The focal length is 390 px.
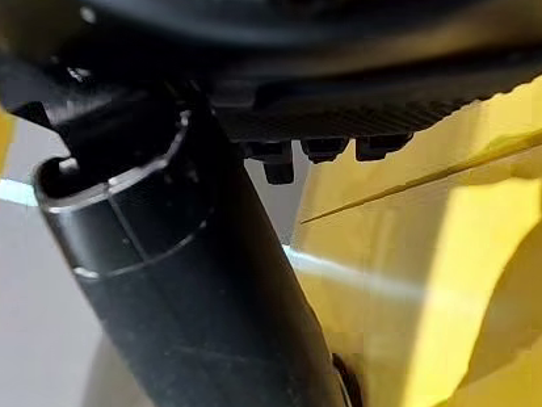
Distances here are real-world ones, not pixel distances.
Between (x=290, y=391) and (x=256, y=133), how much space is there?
5.2 centimetres

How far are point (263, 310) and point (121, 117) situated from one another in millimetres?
39

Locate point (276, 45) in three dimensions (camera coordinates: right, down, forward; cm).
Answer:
(0.1, -1.9, 5.0)

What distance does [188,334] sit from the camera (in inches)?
2.57

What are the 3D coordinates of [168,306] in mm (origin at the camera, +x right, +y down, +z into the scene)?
(-17, 17, 63)

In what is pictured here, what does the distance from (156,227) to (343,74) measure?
3.4cm

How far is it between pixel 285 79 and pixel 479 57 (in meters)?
0.026

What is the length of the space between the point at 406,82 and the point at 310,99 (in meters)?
0.014

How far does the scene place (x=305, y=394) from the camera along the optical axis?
0.078m

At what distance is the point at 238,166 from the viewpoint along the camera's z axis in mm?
67

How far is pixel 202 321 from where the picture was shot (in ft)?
0.213

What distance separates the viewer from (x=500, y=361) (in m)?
0.133

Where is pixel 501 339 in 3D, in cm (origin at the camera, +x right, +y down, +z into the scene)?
(8.2, 4.8, 13.6)

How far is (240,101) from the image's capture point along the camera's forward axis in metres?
0.062

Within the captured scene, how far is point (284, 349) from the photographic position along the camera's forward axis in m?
0.073

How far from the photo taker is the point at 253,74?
0.181 ft

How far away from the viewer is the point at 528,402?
118 millimetres
